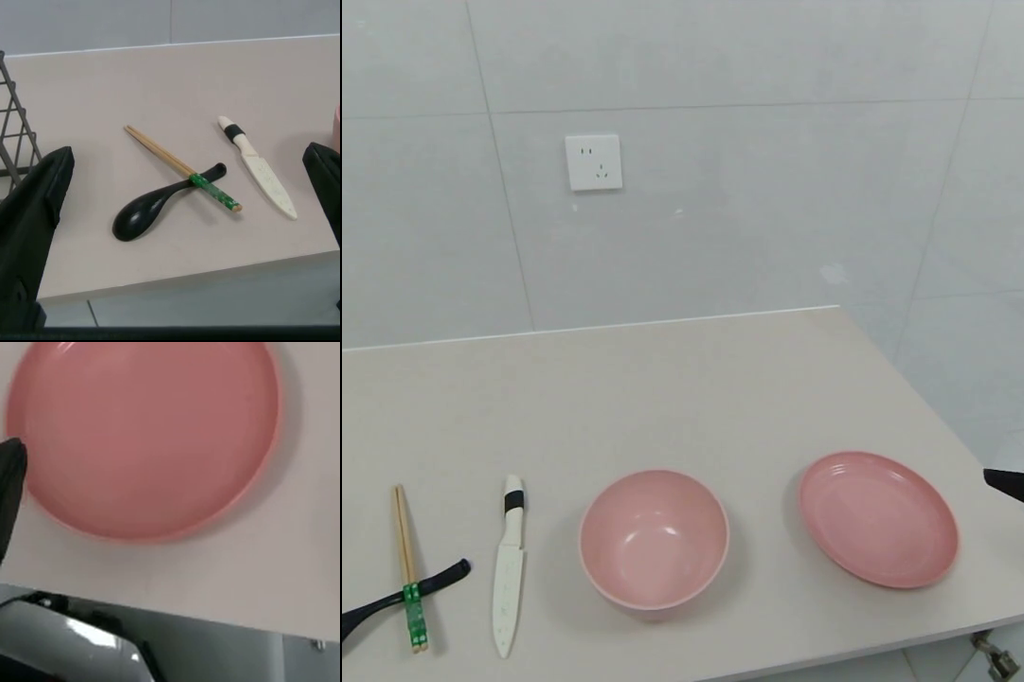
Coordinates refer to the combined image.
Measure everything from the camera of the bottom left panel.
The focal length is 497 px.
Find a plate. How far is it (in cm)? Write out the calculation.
Position in the image: (145, 406)
Endpoints: (6, 411), (281, 411)
Size in the image = 281 - 6 = 275 px
True size ~ 17.1 cm
Depth = focal length * true size / size in the image = 497 * 17.1 / 275 = 30.9 cm
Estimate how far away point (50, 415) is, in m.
0.325
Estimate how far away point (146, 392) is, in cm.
32.2
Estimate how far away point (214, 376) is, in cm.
31.0
